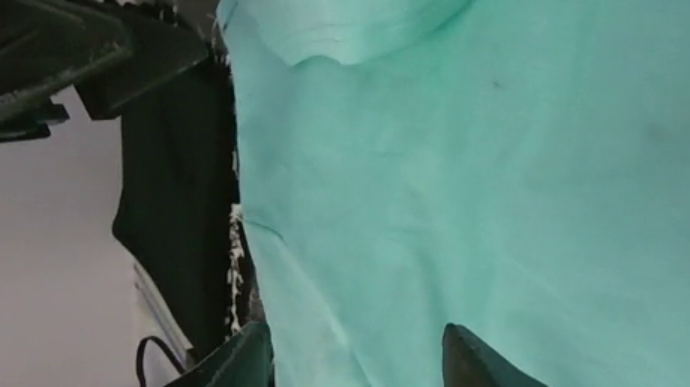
<question>In this image, how far are the gripper's fingertips from the turquoise cloth at pixel (537, 125)? A rough figure will do.</question>
<answer>0.11 m</answer>
